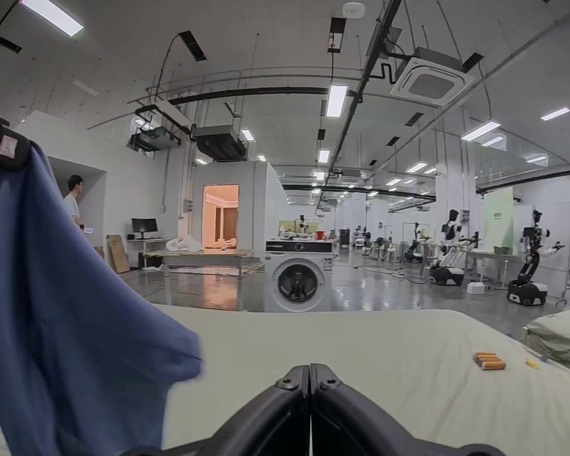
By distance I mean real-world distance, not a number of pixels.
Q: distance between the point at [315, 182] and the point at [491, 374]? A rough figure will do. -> Just about 29 feet.
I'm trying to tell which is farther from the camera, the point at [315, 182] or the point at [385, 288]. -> The point at [315, 182] is the farther one.
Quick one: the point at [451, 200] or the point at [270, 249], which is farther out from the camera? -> The point at [451, 200] is further away.
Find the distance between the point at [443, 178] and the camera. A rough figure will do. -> Maybe 20 feet.
